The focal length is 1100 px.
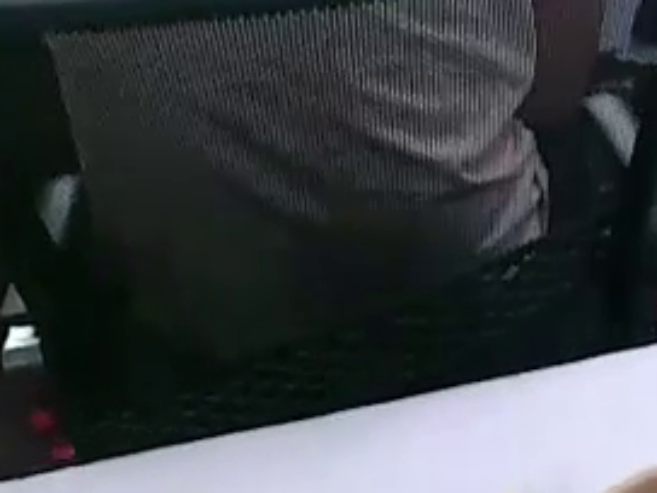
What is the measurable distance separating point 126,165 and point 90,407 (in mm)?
204

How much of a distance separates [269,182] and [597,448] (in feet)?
0.990

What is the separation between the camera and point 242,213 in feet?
2.324

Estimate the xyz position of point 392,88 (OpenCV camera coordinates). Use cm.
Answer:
(3.8, -9.2, 64.9)

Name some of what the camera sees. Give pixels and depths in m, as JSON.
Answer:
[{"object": "black chair", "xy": [310, 126], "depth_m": 0.665}]

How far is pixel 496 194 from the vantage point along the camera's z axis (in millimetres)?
724

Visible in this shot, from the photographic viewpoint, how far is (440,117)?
2.198 ft

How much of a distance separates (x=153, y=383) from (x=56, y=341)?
0.242 ft

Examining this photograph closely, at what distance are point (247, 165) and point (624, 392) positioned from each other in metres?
0.291

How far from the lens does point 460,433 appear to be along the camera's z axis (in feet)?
1.575

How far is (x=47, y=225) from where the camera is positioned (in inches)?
28.15

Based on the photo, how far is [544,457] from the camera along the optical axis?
0.463 metres

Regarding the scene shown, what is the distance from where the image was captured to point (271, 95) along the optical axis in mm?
647

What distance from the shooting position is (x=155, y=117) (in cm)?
65.8

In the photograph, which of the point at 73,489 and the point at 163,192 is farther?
the point at 163,192

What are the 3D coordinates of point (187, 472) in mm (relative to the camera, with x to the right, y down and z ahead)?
(-63, 101, 488)
